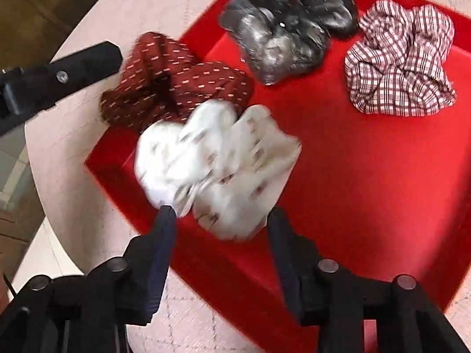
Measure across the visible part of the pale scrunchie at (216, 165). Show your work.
Real span ≈ 7.6 cm
Edges: (148, 127), (281, 192)
Span in pixels = √((281 - 148)² + (192 - 127)²) = 148 px
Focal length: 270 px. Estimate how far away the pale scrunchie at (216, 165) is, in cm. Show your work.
Distance = focal length × real span / span in pixels = 270 × 7.6 / 148 = 13.9 cm
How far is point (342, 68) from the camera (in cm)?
17.0
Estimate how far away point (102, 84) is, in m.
0.295
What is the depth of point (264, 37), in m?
0.161
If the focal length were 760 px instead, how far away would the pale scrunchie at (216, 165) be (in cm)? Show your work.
Distance = focal length × real span / span in pixels = 760 × 7.6 / 148 = 39.0 cm
